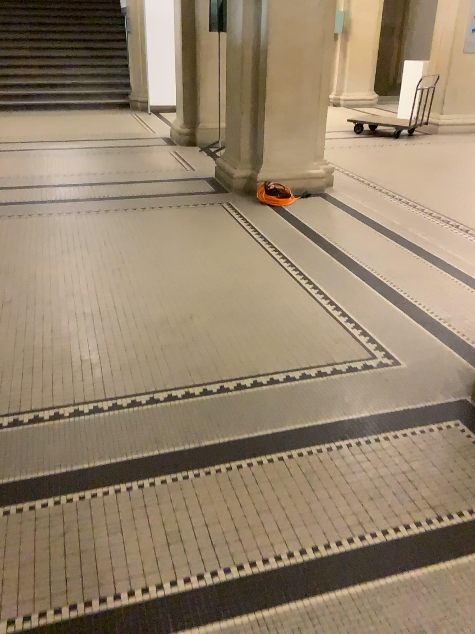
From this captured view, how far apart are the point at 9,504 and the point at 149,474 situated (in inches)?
18.7

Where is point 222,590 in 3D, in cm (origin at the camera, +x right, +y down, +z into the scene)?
(-4, 78, 166)

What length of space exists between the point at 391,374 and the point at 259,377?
63cm

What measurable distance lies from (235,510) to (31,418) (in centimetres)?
98

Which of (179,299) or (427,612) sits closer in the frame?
(427,612)

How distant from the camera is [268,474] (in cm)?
209

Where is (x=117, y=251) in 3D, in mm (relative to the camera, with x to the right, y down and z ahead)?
(-880, -482, 4178)

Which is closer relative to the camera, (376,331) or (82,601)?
(82,601)

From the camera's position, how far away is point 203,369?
2748mm

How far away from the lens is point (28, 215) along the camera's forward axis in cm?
490

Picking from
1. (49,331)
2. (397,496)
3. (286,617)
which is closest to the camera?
(286,617)

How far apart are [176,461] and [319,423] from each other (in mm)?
615

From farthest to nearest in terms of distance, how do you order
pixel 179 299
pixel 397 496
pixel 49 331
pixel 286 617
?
pixel 179 299, pixel 49 331, pixel 397 496, pixel 286 617

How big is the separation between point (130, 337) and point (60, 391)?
0.56 m

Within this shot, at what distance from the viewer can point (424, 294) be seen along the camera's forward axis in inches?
140

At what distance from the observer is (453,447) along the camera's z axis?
2232mm

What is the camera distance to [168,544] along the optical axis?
180cm

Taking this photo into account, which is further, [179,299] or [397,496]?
[179,299]

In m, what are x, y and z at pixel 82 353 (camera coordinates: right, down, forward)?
(-0.77, 0.18, 2.85)

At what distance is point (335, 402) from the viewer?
2.52 m

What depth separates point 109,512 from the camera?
6.28ft

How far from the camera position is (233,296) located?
349 cm

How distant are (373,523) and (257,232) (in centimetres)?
307
